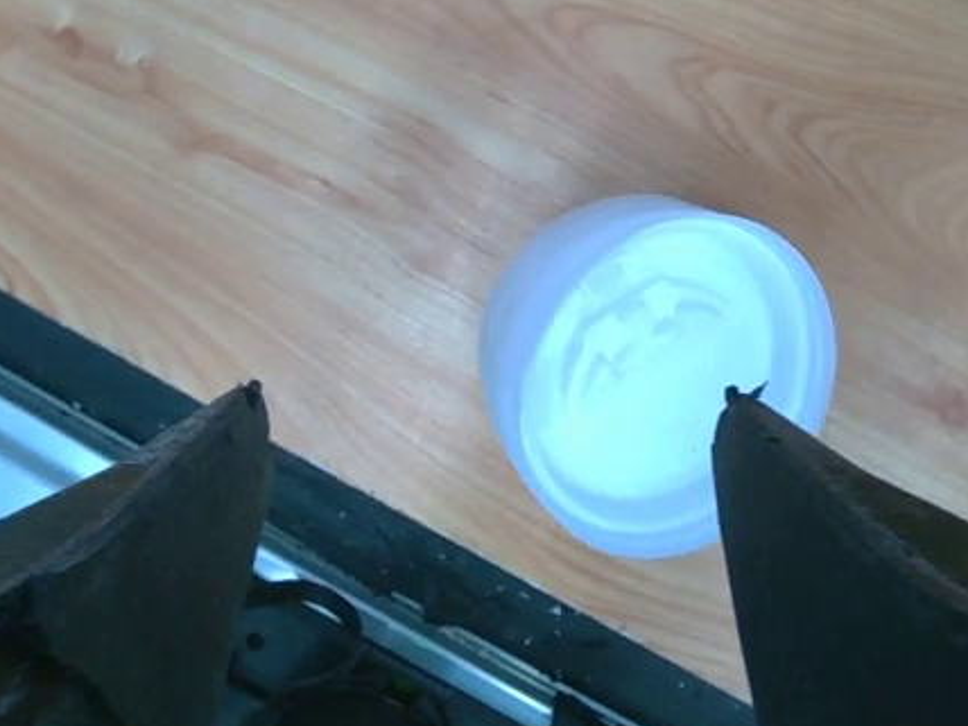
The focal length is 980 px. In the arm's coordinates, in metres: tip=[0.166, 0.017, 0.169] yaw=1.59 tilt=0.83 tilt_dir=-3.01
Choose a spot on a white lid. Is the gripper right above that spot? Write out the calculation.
White lid: at (659, 301)
Spot straight below the gripper: (536, 347)
Gap right in the image ≈ 0.030 m
Gap up in the image ≈ 0.009 m
Image right, in the arm's axes = (cos(yaw), sin(yaw)) = (cos(1.59), sin(1.59)) = (-0.019, 1.000)
Image up, in the arm's axes = (-sin(yaw), cos(yaw)) = (-1.000, -0.019)
Move = gap right × image right + gap up × image up = 0.030 × (-0.019, 1.000) + 0.009 × (-1.000, -0.019) = (-0.010, 0.030) m
Goal = tip + move = (0.166, 0.017) + (-0.010, 0.030) = (0.156, 0.047) m
Distance to move = √((-0.010)² + 0.030²) = 0.032 m
Lined up (within 0.02 m)? 0.032 ≥ 0.02, so no
